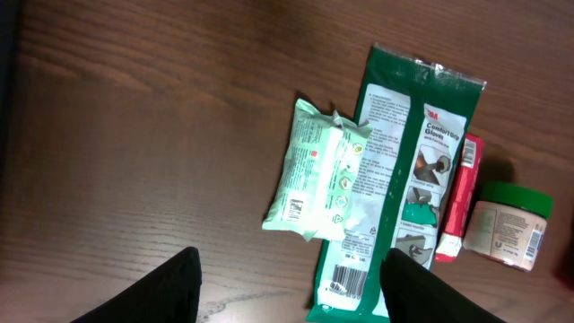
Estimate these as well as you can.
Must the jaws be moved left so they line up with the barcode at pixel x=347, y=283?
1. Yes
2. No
2. No
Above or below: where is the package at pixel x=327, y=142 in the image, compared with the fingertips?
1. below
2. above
2. above
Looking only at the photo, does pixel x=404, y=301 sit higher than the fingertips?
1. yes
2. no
2. no
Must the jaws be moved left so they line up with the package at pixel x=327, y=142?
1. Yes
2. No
2. No
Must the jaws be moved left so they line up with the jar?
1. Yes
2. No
2. No
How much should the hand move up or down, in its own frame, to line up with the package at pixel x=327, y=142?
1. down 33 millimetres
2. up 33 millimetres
1. down 33 millimetres
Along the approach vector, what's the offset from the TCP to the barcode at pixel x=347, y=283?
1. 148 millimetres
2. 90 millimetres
1. 148 millimetres
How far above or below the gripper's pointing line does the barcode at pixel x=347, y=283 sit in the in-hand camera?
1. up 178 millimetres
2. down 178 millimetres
2. down 178 millimetres
